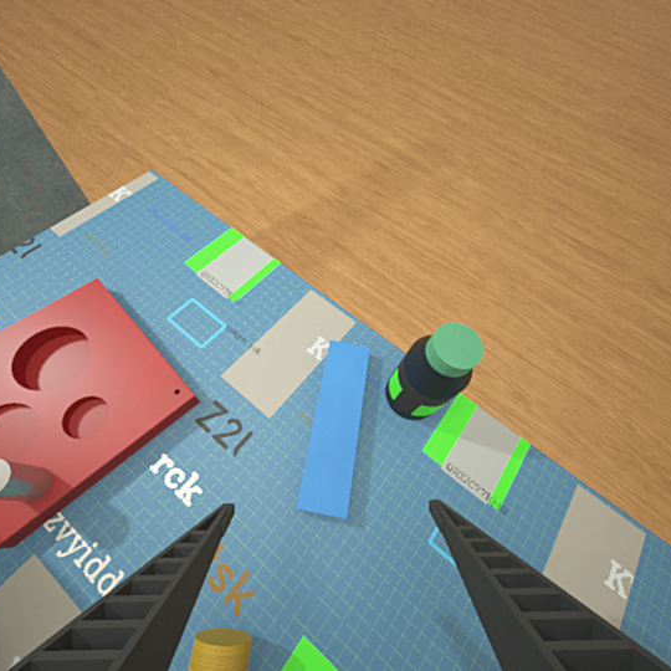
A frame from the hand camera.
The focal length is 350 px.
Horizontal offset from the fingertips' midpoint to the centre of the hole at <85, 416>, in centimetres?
17.0 centimetres

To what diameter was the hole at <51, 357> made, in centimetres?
5.2 centimetres

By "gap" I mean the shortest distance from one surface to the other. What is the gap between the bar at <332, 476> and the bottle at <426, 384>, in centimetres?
1.9 centimetres

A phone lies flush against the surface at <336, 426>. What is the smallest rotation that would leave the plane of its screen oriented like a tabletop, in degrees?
0 degrees

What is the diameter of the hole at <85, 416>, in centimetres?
3.0 centimetres

